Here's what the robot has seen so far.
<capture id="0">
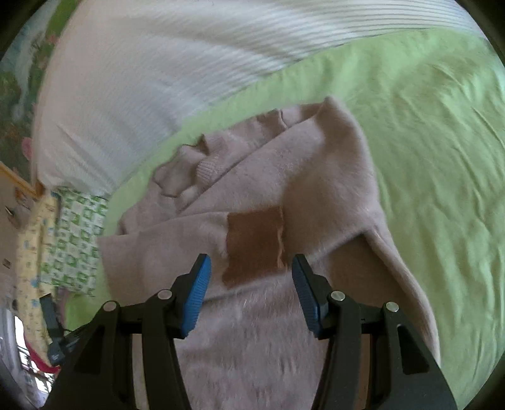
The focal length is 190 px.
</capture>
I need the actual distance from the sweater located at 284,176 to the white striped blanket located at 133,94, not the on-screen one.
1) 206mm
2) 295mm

2) 295mm

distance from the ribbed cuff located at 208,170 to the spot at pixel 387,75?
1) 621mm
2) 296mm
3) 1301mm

2) 296mm

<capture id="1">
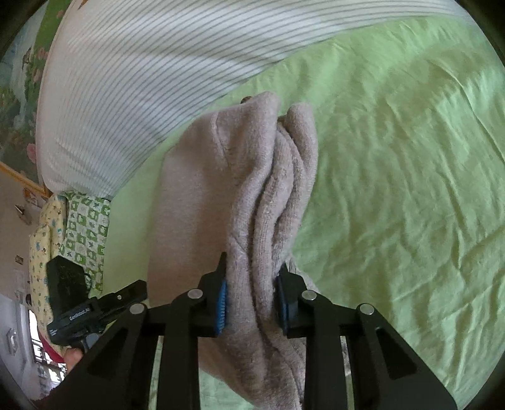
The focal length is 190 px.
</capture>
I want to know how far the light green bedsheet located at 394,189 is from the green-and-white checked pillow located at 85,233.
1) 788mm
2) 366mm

1) 788mm

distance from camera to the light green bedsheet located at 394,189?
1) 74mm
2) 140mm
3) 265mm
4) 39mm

2) 140mm

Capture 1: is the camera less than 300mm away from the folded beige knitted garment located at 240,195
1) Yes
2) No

1) Yes

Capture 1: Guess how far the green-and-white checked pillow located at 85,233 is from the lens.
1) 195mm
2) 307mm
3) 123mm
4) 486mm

4) 486mm

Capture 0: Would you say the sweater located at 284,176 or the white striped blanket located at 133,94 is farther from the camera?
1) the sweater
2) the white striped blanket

2) the white striped blanket

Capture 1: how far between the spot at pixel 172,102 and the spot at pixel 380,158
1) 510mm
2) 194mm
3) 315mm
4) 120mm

3) 315mm

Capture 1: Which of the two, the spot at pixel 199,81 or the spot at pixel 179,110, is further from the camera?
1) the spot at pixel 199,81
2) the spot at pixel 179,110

2) the spot at pixel 179,110

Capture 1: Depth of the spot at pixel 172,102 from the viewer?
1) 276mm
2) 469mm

1) 276mm

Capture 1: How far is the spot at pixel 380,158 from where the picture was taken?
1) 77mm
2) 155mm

2) 155mm

